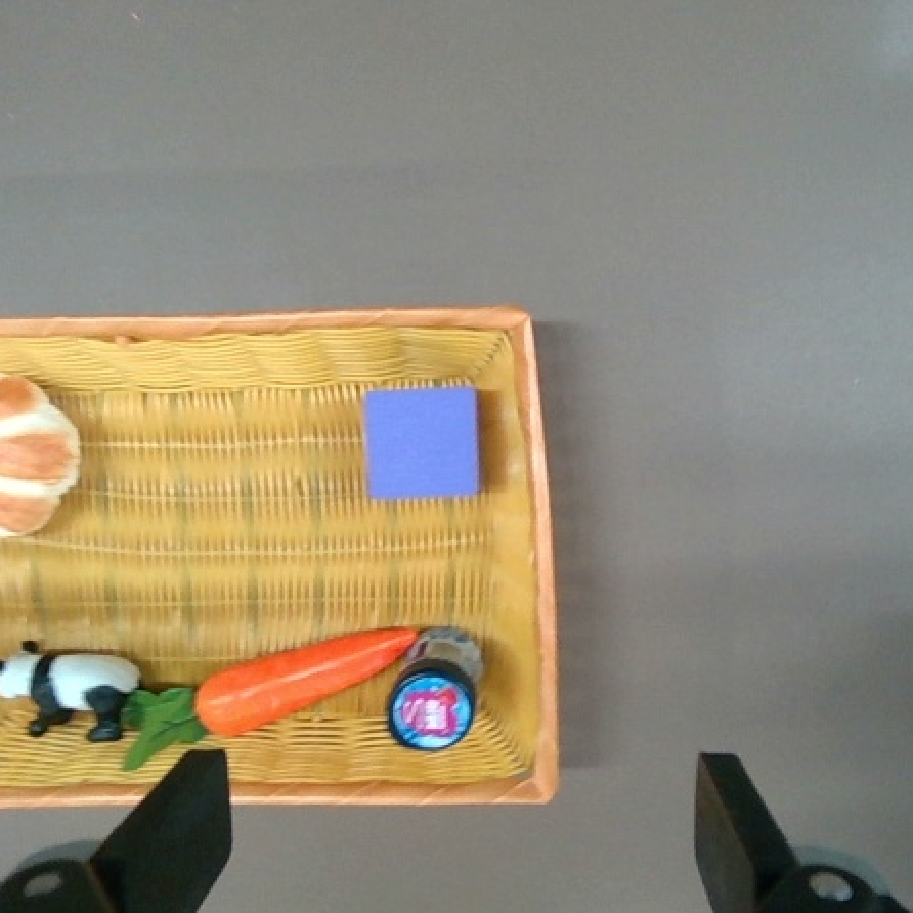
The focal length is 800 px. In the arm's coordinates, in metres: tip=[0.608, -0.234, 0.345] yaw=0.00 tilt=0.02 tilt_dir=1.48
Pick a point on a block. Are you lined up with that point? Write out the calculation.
Block: at (420, 430)
Going straight down, the gripper lands at: (495, 565)
Gap right in the image ≈ -0.039 m
Gap up in the image ≈ 0.082 m
Image right, in the arm's axes = (cos(yaw), sin(yaw)) = (cos(0.00), sin(0.00)) = (1.000, 0.000)
Image up, in the arm's axes = (-sin(yaw), cos(yaw)) = (0.000, 1.000)
Move = gap right × image right + gap up × image up = -0.039 × (1.000, 0.000) + 0.082 × (0.000, 1.000) = (-0.039, 0.082) m
Goal = tip + move = (0.608, -0.234) + (-0.039, 0.082) = (0.569, -0.152) m
Distance to move = √((-0.039)² + 0.082²) = 0.091 m
Lined up (within 0.02 m)? 0.091 ≥ 0.02, so no
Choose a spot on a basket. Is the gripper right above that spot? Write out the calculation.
Basket: at (222, 537)
Going straight down, the gripper lands at: (495, 565)
Gap right in the image ≈ -0.174 m
Gap up in the image ≈ 0.018 m
Image right, in the arm's axes = (cos(yaw), sin(yaw)) = (cos(0.00), sin(0.00)) = (1.000, 0.000)
Image up, in the arm's axes = (-sin(yaw), cos(yaw)) = (0.000, 1.000)
Move = gap right × image right + gap up × image up = -0.174 × (1.000, 0.000) + 0.018 × (0.000, 1.000) = (-0.174, 0.018) m
Goal = tip + move = (0.608, -0.234) + (-0.174, 0.018) = (0.434, -0.216) m
Distance to move = √((-0.174)² + 0.018²) = 0.175 m
Lined up (within 0.02 m)? 0.175 ≥ 0.02, so no
